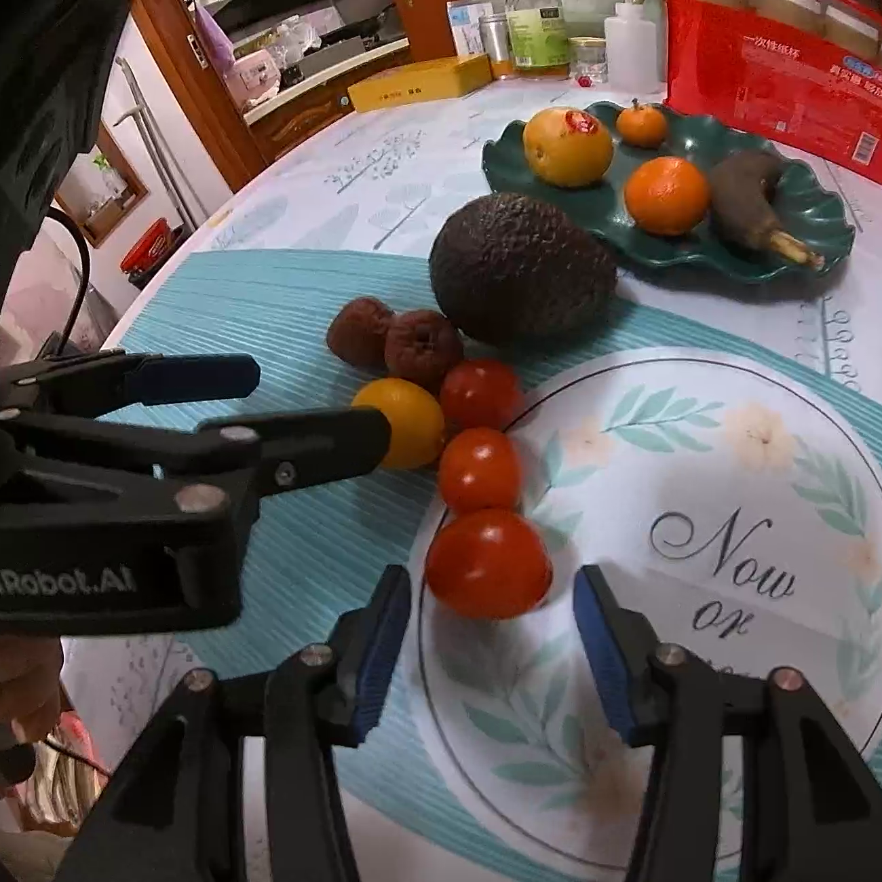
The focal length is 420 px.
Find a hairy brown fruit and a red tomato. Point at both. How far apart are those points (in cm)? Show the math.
Hairy brown fruit: at (359, 329), depth ≈ 15.6 cm
Red tomato: at (488, 564), depth ≈ 10.8 cm
Difference across the image ≈ 9.7 cm
Depth difference = 15.6 - 10.8 = 4.8 cm
Total distance = √(difference across the image² + depth difference²) = √(9.7² + 4.8²) = 10.8 cm
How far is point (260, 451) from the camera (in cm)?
7.1
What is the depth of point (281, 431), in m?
0.082
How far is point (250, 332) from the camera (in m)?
0.211
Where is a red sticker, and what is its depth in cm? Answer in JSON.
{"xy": [578, 121], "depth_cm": 16.8}
